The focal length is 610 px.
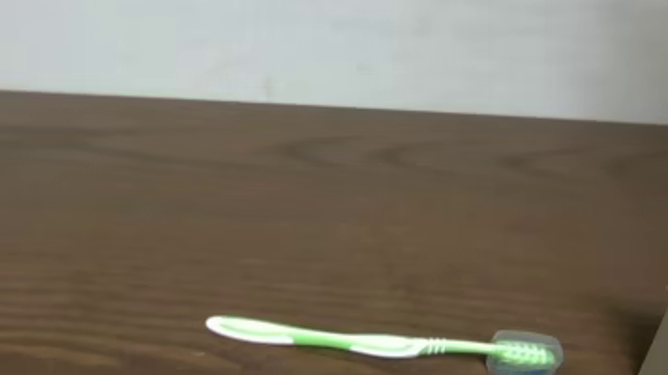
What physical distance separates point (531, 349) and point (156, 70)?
0.449 m

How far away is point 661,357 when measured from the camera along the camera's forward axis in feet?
0.952

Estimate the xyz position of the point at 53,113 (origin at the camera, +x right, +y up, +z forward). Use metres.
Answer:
(-0.261, 0.069, 0.579)

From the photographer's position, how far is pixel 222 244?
0.415m

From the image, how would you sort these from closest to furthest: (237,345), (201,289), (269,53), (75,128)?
(237,345)
(201,289)
(75,128)
(269,53)

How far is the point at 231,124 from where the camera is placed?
0.574 metres

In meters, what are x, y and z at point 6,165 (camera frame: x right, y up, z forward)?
(-0.259, 0.017, 0.492)

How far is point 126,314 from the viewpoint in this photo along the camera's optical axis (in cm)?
35.4

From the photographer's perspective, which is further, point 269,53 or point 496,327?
point 269,53

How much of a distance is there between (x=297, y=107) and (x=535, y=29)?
24.2 cm

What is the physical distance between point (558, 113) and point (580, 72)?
4.7cm

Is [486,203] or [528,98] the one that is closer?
[486,203]

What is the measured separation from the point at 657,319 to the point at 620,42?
320mm

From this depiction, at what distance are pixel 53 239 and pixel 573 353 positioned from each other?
33.6 cm

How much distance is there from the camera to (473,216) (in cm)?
45.7

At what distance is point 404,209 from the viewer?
0.461 m

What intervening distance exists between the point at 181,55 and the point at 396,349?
1.277ft

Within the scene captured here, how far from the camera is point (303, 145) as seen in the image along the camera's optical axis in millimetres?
546

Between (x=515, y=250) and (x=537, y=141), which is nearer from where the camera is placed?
(x=515, y=250)

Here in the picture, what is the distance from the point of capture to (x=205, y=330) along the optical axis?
34.4cm

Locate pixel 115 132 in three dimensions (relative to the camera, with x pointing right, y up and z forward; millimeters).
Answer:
(-194, 49, 552)

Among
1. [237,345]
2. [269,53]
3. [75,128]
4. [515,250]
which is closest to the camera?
[237,345]

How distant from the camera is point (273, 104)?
2.031 feet
